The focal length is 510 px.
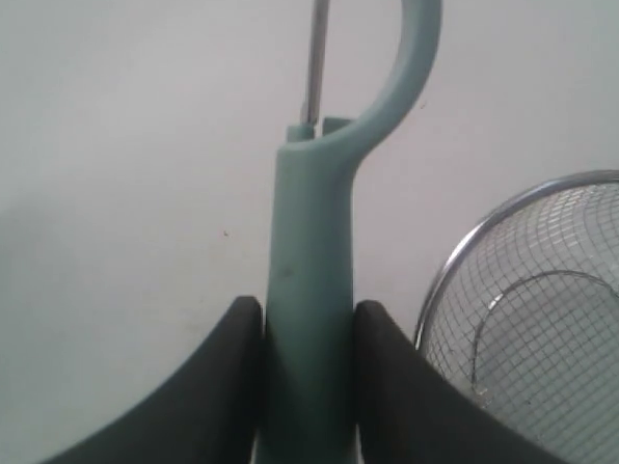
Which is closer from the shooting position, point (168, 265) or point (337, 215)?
point (337, 215)

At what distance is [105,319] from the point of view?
28.0 centimetres

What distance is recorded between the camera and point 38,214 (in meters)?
0.279

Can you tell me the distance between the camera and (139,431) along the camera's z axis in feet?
0.231

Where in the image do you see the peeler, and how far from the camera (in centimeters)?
(311, 183), 11.0 centimeters

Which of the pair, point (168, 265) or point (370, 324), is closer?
point (370, 324)

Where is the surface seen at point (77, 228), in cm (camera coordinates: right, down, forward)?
(-12.6, -0.2, 28.0)

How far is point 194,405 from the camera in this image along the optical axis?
0.077 metres

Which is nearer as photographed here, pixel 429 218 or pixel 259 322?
pixel 259 322

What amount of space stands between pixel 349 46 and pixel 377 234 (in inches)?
4.24

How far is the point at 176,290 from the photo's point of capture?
0.282 m

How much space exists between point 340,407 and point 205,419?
40mm

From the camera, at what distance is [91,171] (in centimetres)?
28.1

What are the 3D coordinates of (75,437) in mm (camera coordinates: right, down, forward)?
(-124, 108, 279)

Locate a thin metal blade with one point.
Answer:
(317,50)

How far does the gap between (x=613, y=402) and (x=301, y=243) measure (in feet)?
0.859

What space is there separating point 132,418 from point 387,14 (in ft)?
0.886

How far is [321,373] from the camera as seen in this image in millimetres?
106

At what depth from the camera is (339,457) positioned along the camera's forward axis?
0.104m
